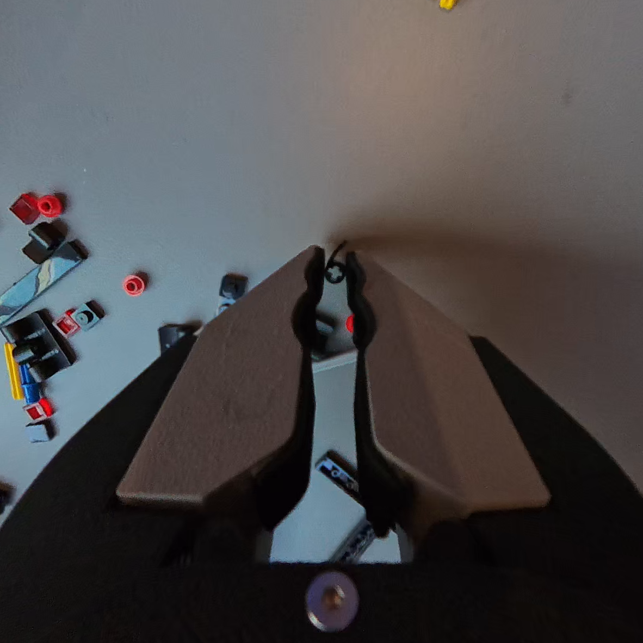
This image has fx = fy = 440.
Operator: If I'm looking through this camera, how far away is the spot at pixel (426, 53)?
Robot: That's 13.4 centimeters.
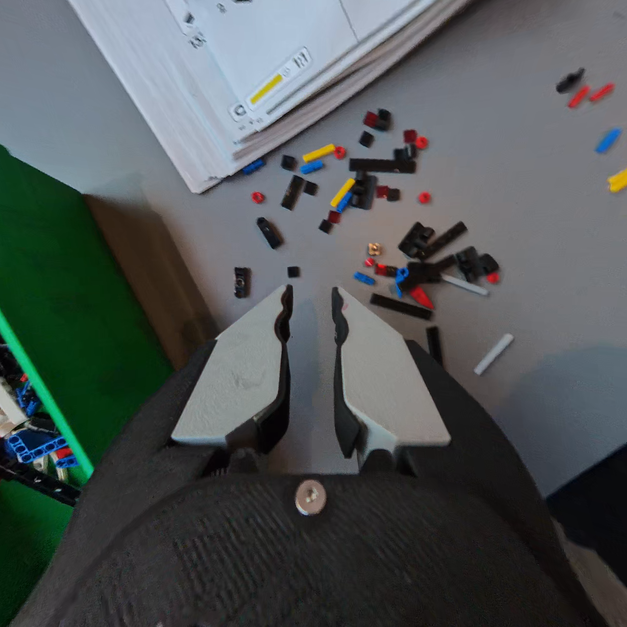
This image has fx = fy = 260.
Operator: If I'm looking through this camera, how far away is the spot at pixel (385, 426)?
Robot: That's 6.6 centimeters.
